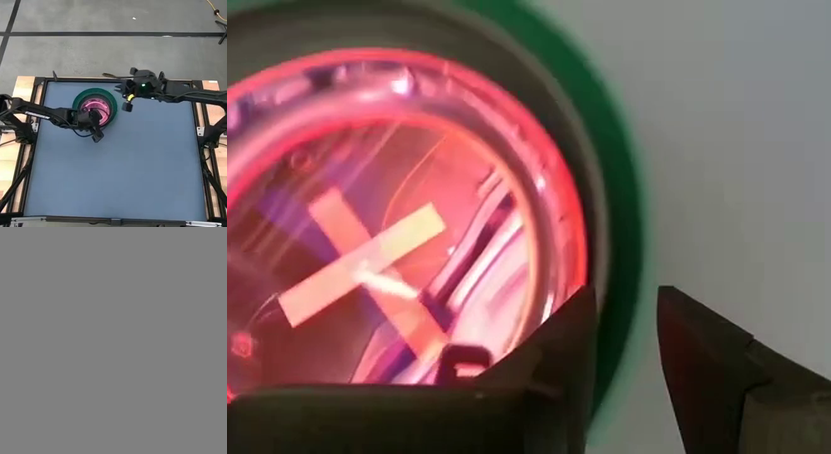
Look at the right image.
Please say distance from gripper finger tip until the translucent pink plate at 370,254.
The translucent pink plate at 370,254 is 85 mm away.
